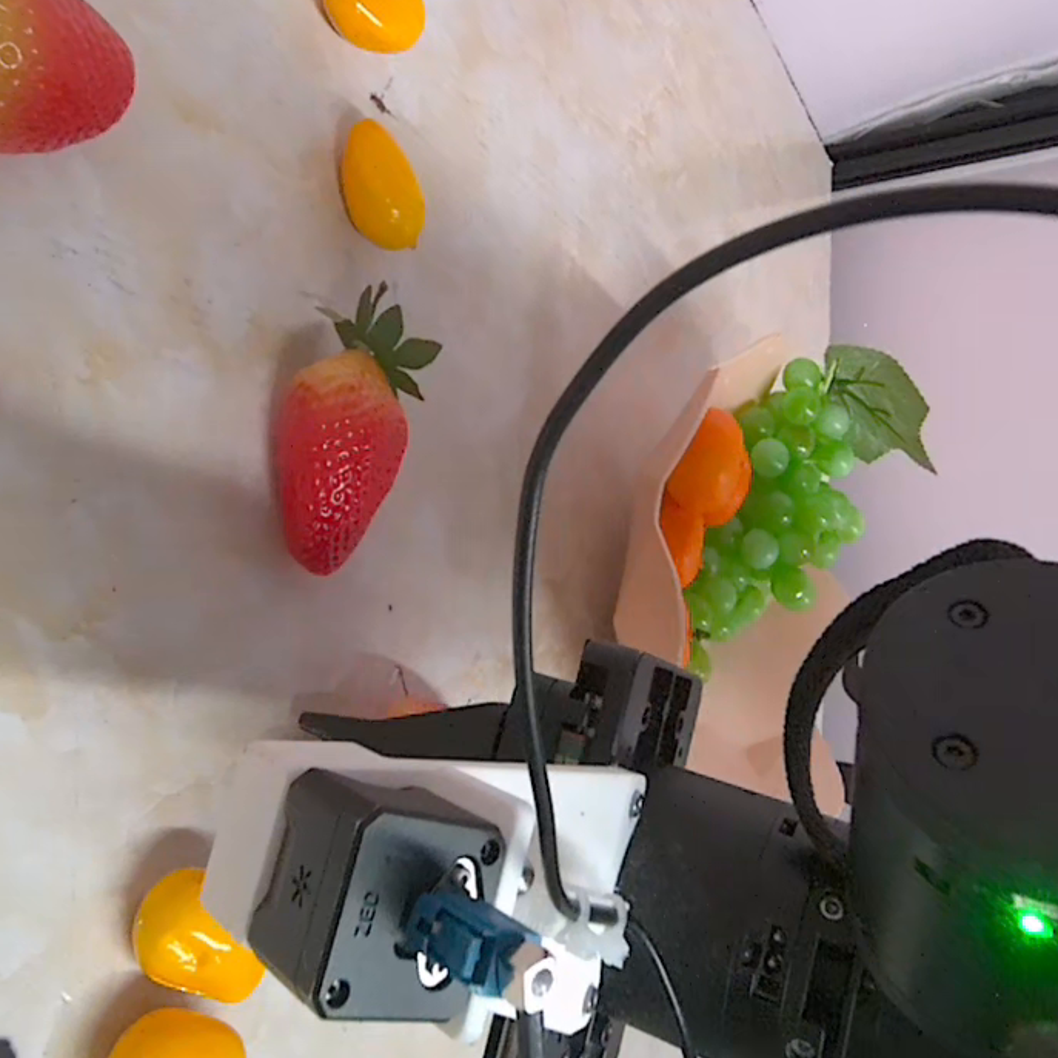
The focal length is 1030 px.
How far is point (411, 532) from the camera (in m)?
0.350
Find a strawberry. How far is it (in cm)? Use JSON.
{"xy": [338, 430], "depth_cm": 28.1}
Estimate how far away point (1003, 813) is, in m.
0.151
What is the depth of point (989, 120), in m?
0.874
